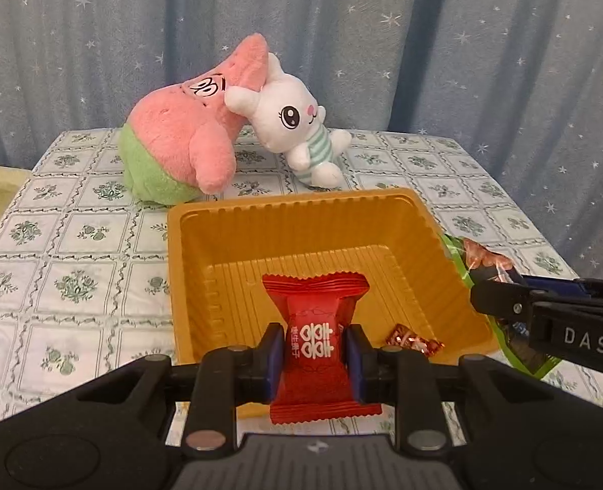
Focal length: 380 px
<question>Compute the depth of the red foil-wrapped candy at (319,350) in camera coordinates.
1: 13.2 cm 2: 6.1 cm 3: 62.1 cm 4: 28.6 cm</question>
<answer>1</answer>
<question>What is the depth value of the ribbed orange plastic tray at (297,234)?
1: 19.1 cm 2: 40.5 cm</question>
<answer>2</answer>
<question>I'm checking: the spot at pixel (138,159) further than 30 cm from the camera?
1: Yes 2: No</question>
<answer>1</answer>
